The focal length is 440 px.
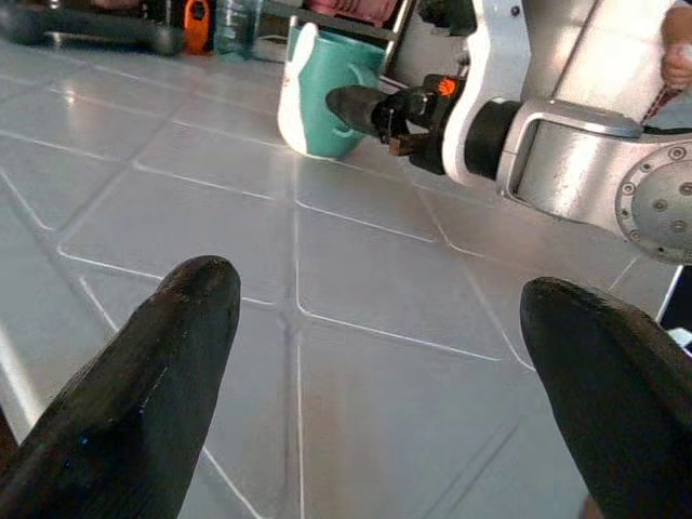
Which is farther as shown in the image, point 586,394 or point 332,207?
point 332,207

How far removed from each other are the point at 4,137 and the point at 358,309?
0.793 ft

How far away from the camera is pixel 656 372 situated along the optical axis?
0.209 feet

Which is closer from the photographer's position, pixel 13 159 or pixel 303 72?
pixel 13 159

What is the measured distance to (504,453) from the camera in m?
0.162

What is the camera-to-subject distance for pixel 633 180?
20.5 cm

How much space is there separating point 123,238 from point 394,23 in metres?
0.989

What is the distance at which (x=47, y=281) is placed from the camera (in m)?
0.173

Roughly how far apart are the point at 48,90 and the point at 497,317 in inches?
15.10

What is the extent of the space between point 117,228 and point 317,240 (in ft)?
0.342

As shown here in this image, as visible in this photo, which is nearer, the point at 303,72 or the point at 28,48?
the point at 303,72

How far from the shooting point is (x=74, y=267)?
0.183 m

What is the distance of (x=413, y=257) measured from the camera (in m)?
0.271

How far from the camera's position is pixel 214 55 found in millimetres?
635

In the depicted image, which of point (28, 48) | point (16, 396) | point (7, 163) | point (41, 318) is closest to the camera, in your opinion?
point (16, 396)

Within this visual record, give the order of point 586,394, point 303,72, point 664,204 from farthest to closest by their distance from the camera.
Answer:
point 303,72, point 664,204, point 586,394

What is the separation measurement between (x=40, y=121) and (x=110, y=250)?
16.8 centimetres

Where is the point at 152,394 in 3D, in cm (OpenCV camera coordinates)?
(-2.7, 1.8, 6.0)

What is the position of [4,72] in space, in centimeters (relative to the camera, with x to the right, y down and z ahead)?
(-28.5, -15.5, 35.9)

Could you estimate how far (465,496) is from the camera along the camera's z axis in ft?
0.468

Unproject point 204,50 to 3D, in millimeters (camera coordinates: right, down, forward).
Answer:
(-213, -306, 633)

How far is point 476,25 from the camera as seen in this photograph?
24.5cm

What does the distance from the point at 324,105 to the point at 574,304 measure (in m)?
0.299
